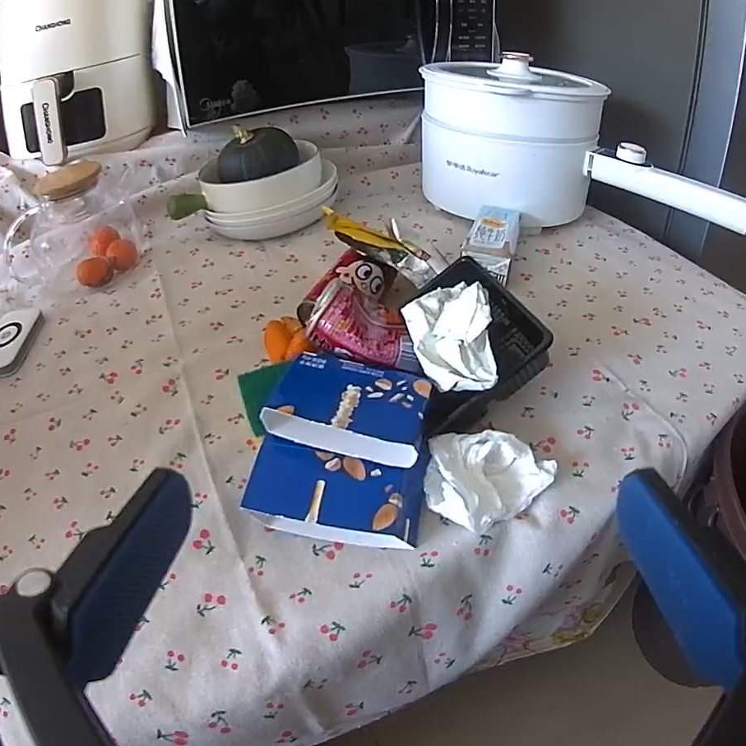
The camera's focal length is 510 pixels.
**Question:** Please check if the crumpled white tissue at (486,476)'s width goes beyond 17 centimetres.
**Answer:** no

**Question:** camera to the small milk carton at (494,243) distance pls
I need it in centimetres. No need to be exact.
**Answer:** 48 centimetres or so.

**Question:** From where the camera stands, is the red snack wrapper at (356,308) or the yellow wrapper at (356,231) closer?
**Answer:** The red snack wrapper sits closer.

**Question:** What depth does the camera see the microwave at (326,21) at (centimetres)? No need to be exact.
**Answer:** Around 56 centimetres.

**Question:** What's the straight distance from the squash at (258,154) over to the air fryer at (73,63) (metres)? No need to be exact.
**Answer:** approx 0.31 metres

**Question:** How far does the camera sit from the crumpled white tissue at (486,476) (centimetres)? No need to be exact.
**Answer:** The crumpled white tissue at (486,476) sits about 29 centimetres away.

